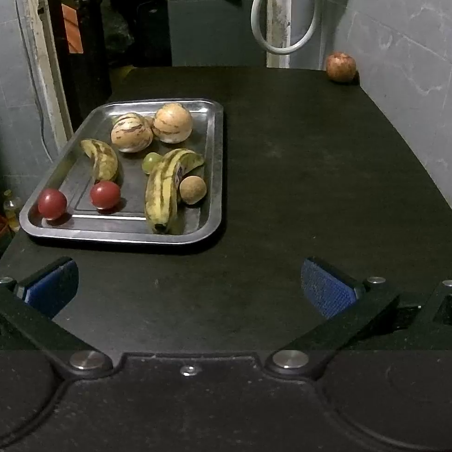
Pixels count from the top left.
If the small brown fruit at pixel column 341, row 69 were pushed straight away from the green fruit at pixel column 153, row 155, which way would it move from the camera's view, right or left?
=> Right
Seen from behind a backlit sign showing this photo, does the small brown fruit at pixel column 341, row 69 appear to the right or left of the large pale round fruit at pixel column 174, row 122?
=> Left
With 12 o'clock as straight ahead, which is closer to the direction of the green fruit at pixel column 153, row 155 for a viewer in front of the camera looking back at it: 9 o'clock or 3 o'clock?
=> 3 o'clock
